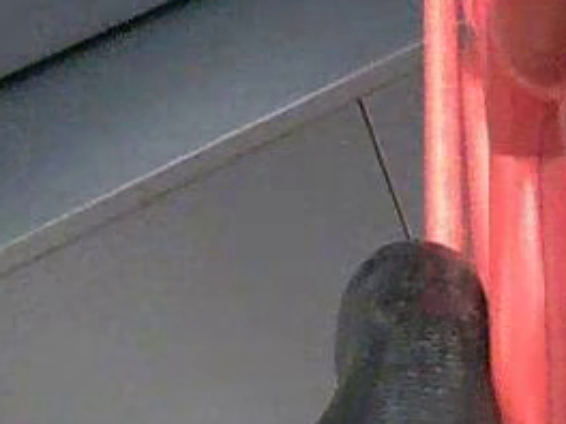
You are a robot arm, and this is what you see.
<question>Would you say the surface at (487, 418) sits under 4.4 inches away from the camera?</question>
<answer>yes</answer>
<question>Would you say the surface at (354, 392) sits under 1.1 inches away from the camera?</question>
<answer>no</answer>
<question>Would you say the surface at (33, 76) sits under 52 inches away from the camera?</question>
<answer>yes</answer>
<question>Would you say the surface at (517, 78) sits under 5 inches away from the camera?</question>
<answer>yes</answer>
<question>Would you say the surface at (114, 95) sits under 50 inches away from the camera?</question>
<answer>yes</answer>
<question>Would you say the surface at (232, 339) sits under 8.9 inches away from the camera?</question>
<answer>no</answer>
